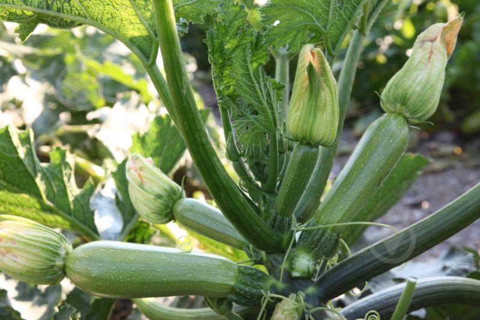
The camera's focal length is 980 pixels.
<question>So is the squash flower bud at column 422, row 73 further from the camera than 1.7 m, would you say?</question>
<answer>No.</answer>
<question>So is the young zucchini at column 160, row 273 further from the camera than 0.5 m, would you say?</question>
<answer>Yes.</answer>
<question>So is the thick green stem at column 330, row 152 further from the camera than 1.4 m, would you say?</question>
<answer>No.</answer>
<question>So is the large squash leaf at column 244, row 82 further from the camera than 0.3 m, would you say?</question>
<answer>Yes.</answer>
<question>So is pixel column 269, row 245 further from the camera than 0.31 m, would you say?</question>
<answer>Yes.</answer>
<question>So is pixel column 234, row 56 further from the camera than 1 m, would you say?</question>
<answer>No.</answer>
